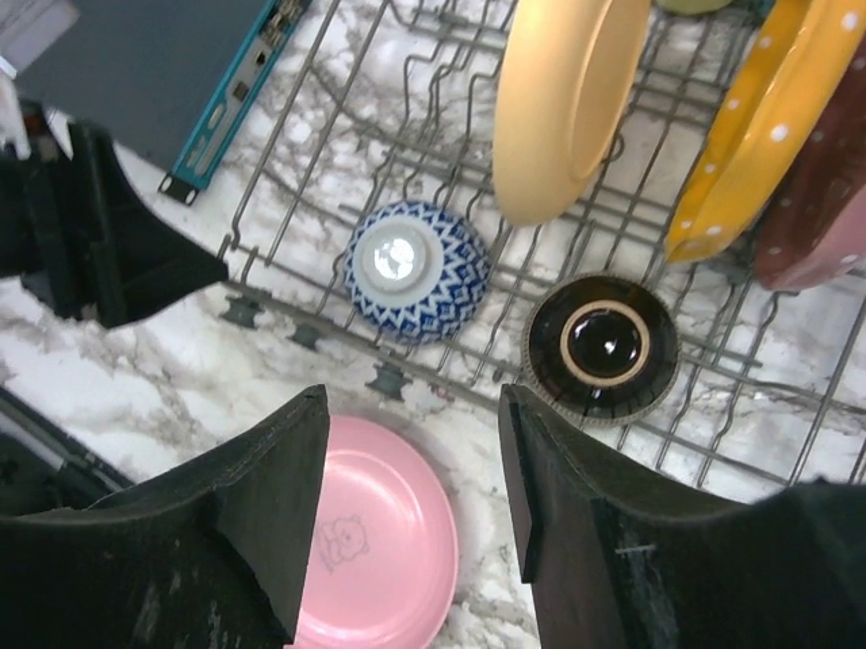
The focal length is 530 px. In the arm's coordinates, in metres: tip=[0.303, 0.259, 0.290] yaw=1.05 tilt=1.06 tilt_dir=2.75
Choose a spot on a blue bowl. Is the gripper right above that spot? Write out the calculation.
Blue bowl: at (416, 262)
Where the gripper would land: (516, 412)
Gap right in the image ≈ -0.058 m
Gap up in the image ≈ 0.104 m
Image right, in the arm's axes = (cos(yaw), sin(yaw)) = (cos(1.05), sin(1.05)) = (0.498, 0.867)
Image up, in the arm's axes = (-sin(yaw), cos(yaw)) = (-0.867, 0.498)
Move = gap right × image right + gap up × image up = -0.058 × (0.498, 0.867) + 0.104 × (-0.867, 0.498) = (-0.119, 0.002) m
Target = tip + move = (0.303, 0.259) + (-0.119, 0.002) = (0.184, 0.261) m
Length of the move = √((-0.119)² + 0.002²) = 0.119 m
Lined up (within 0.02 m)? 0.119 ≥ 0.02, so no
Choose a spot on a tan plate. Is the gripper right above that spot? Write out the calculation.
Tan plate: at (573, 53)
Where the gripper would land: (516, 412)
Gap right in the image ≈ 0.054 m
Gap up in the image ≈ 0.168 m
Image right, in the arm's axes = (cos(yaw), sin(yaw)) = (cos(1.05), sin(1.05)) = (0.498, 0.867)
Image up, in the arm's axes = (-sin(yaw), cos(yaw)) = (-0.867, 0.498)
Move = gap right × image right + gap up × image up = 0.054 × (0.498, 0.867) + 0.168 × (-0.867, 0.498) = (-0.119, 0.130) m
Target = tip + move = (0.303, 0.259) + (-0.119, 0.130) = (0.184, 0.389) m
Length of the move = √((-0.119)² + 0.130²) = 0.176 m
Lined up (within 0.02 m)? 0.176 ≥ 0.02, so no
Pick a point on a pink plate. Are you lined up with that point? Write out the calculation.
Pink plate: at (380, 582)
Where the gripper would land: (516, 412)
Gap right in the image ≈ -0.113 m
Gap up in the image ≈ -0.131 m
Image right, in the arm's axes = (cos(yaw), sin(yaw)) = (cos(1.05), sin(1.05)) = (0.498, 0.867)
Image up, in the arm's axes = (-sin(yaw), cos(yaw)) = (-0.867, 0.498)
Move = gap right × image right + gap up × image up = -0.113 × (0.498, 0.867) + (-0.131) × (-0.867, 0.498) = (0.057, -0.163) m
Target = tip + move = (0.303, 0.259) + (0.057, -0.163) = (0.360, 0.096) m
Length of the move = √(0.057² + (-0.163)²) = 0.173 m
Lined up (within 0.02 m)? 0.173 ≥ 0.02, so no
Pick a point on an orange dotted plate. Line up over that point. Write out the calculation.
Orange dotted plate: at (807, 41)
Where the gripper would land: (516, 412)
Gap right in the image ≈ 0.142 m
Gap up in the image ≈ 0.140 m
Image right, in the arm's axes = (cos(yaw), sin(yaw)) = (cos(1.05), sin(1.05)) = (0.498, 0.867)
Image up, in the arm's axes = (-sin(yaw), cos(yaw)) = (-0.867, 0.498)
Move = gap right × image right + gap up × image up = 0.142 × (0.498, 0.867) + 0.140 × (-0.867, 0.498) = (-0.051, 0.193) m
Target = tip + move = (0.303, 0.259) + (-0.051, 0.193) = (0.252, 0.452) m
Length of the move = √((-0.051)² + 0.193²) = 0.200 m
Lined up before moving (within 0.02 m)? 0.200 ≥ 0.02, so no
